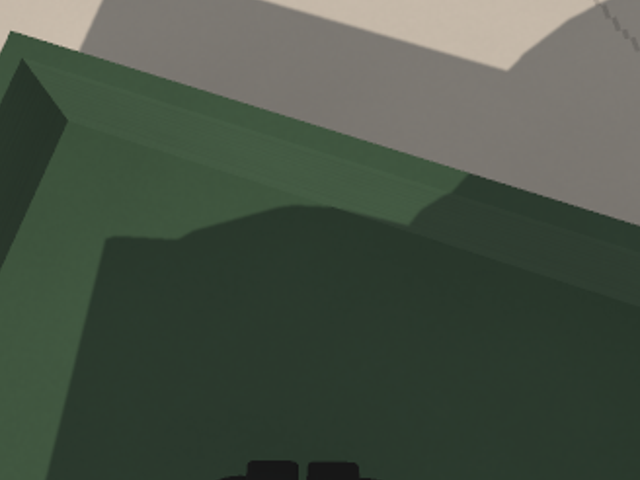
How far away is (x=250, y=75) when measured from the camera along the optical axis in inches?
5.95

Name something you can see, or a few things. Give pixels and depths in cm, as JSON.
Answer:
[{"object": "tray", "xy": [299, 326], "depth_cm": 13.7}]

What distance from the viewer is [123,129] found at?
14.2 cm

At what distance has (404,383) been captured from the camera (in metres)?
0.14

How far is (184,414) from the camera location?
0.443ft

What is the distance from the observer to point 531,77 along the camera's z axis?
0.488 feet

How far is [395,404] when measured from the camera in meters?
0.13

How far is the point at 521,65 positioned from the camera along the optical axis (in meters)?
0.15

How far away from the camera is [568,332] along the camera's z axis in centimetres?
13.5
